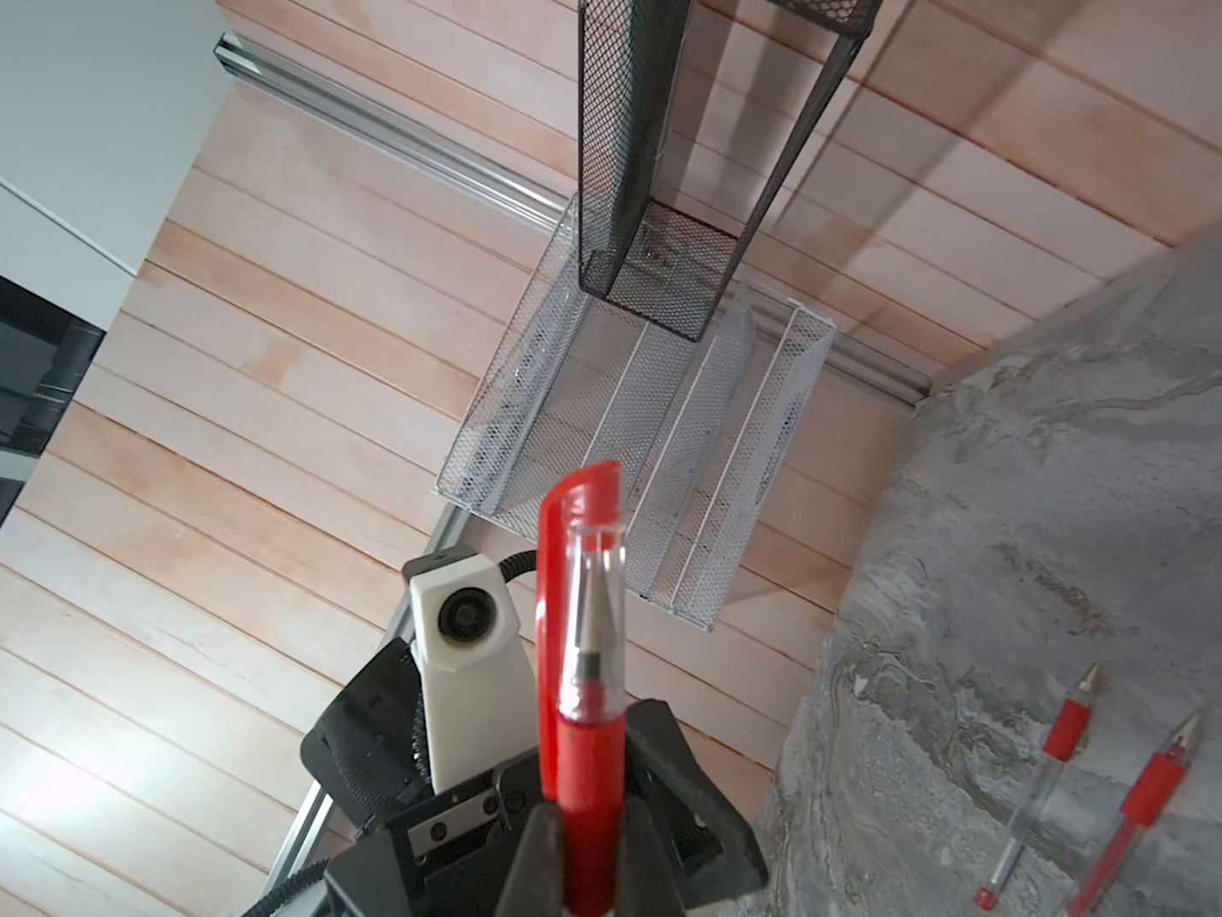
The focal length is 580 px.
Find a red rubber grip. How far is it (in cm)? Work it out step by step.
Position in the image: (1159, 779)
Edges: (1132, 820), (1172, 759)
Size in pixels = √((1172 - 1132)² + (820 - 759)²) = 73 px
Actual size ≈ 3.1 cm
Distance from the camera = focal length × actual size / size in pixels = 580 × 3.1 / 73 = 24.6 cm
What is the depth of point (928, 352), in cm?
64.7
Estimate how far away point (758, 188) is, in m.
0.55
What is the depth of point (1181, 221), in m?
0.38
